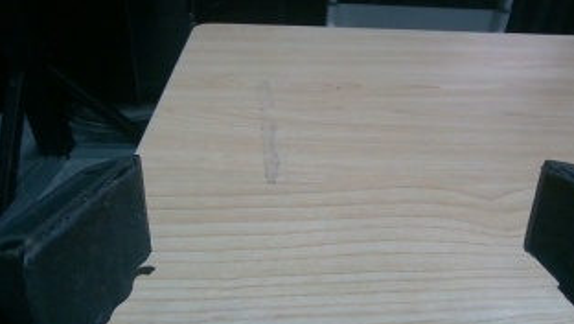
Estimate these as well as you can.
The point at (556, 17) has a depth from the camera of 2058 millimeters.
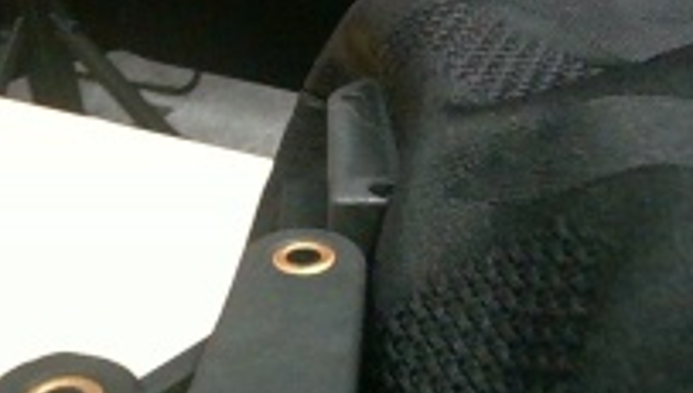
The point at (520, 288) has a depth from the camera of 69 millimeters.
